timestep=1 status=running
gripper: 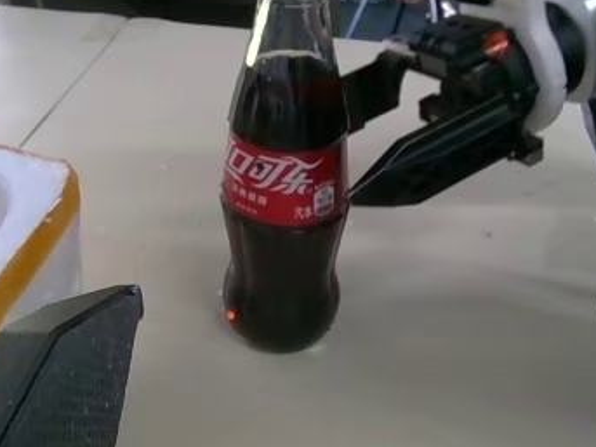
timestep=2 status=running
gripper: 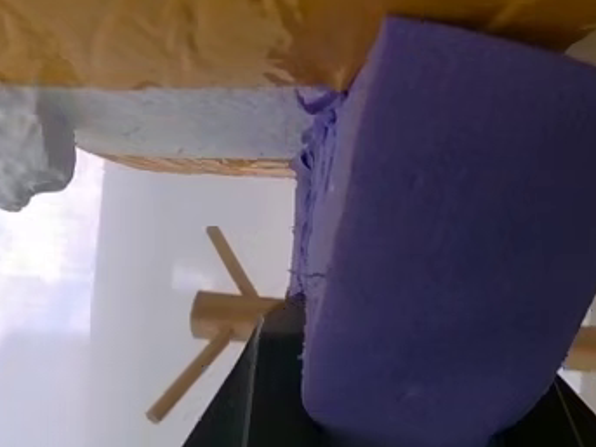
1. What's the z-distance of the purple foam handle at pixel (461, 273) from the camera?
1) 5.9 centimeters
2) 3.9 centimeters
1) 5.9 centimeters
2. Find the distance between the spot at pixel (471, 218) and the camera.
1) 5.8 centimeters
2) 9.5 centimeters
1) 5.8 centimeters
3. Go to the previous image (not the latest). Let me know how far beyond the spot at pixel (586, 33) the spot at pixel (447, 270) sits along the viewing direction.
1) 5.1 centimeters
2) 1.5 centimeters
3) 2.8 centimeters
1) 5.1 centimeters
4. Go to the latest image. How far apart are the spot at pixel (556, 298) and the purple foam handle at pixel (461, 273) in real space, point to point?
0.9 centimeters
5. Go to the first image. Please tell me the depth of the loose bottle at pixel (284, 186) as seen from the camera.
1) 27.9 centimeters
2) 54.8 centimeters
1) 27.9 centimeters
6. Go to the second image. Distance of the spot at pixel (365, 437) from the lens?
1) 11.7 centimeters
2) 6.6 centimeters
2) 6.6 centimeters
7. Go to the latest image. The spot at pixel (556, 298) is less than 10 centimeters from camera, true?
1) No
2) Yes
2) Yes
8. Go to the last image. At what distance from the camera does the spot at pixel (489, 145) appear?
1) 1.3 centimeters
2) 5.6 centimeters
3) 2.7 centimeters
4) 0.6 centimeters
2) 5.6 centimeters
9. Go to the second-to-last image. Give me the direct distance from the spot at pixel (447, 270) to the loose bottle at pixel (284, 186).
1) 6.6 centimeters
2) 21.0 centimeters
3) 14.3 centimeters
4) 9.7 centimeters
3) 14.3 centimeters
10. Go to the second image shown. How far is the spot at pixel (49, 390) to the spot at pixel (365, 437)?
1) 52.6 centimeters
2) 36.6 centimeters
1) 52.6 centimeters
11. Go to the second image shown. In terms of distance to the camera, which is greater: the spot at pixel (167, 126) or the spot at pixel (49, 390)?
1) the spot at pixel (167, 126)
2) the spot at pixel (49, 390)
2) the spot at pixel (49, 390)
